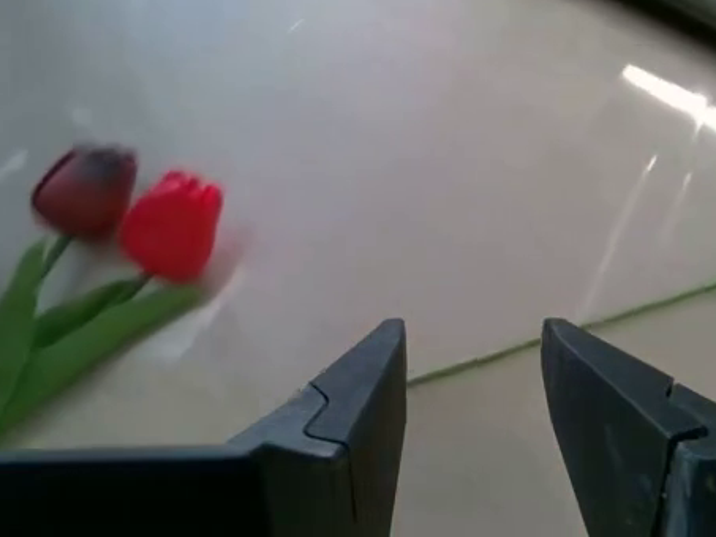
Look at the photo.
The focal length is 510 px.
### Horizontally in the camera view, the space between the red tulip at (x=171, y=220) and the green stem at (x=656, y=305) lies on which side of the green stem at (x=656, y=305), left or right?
Left.

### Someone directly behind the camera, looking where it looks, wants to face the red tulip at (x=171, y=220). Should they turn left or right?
Left.

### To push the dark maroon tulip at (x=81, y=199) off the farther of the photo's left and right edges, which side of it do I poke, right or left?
Left.

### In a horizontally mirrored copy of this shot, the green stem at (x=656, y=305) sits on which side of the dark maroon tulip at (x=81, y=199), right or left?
Left.

